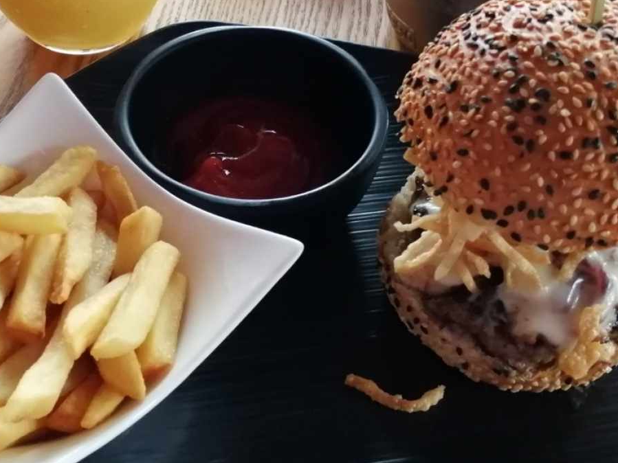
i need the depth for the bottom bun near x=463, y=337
43.2 cm.

